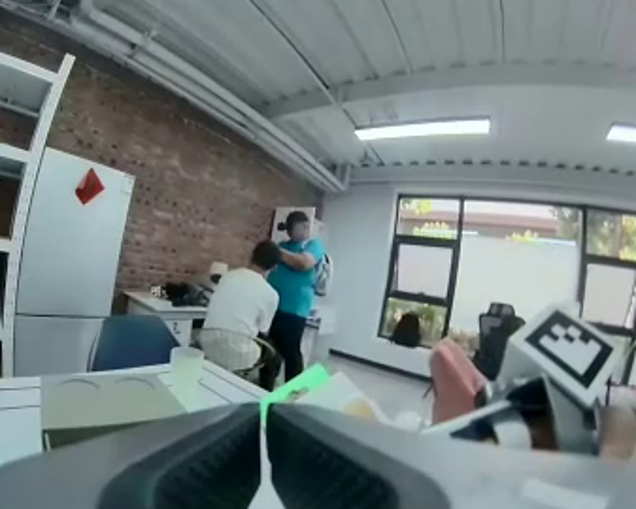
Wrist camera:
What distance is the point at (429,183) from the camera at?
4.16 m.
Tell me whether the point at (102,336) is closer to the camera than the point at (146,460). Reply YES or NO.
NO.
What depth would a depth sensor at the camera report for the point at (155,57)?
1.67 m.
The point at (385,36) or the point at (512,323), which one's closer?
The point at (385,36).
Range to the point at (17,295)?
0.88 m.
